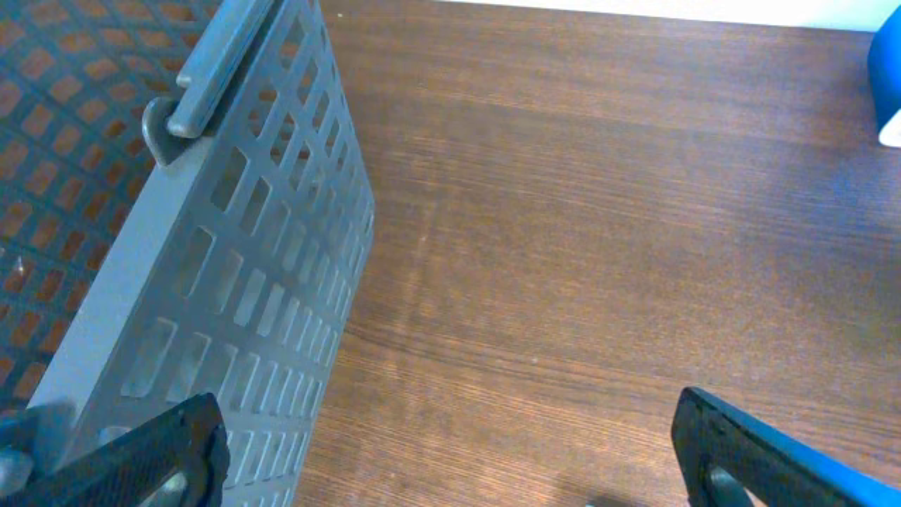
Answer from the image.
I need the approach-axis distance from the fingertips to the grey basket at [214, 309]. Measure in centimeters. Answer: about 9.0cm
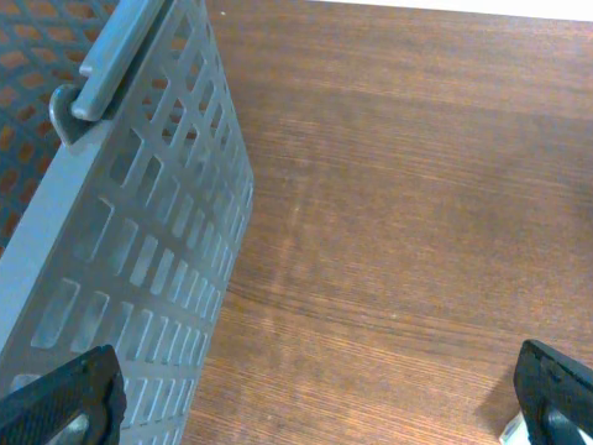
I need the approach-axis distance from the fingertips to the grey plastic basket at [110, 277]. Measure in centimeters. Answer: about 8.7cm
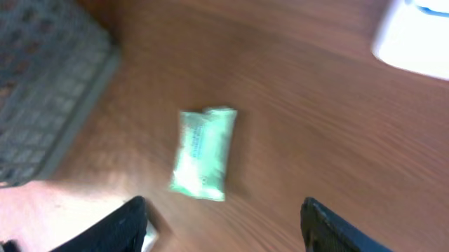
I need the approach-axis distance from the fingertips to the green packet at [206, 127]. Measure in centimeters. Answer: about 21.7cm
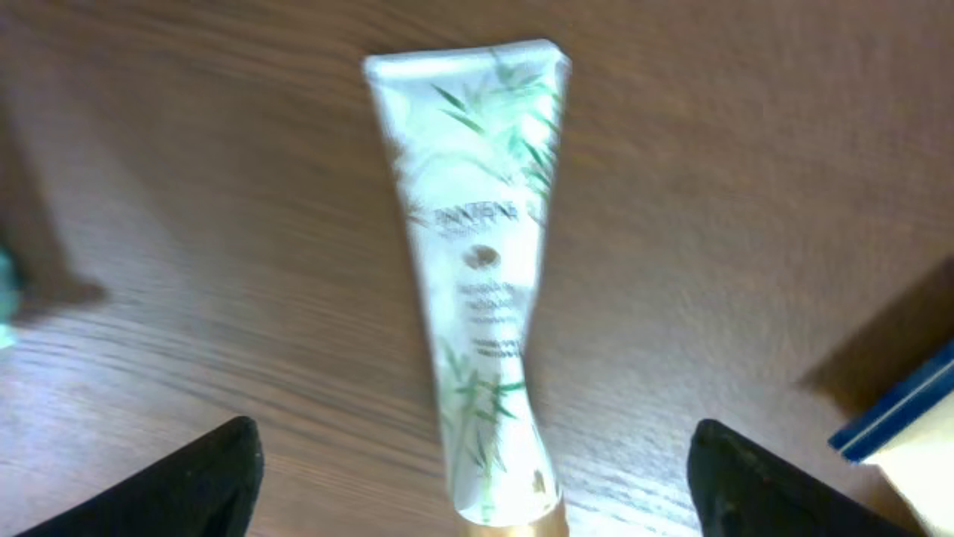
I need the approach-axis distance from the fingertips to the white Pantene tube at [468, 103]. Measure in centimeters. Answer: about 14.4cm
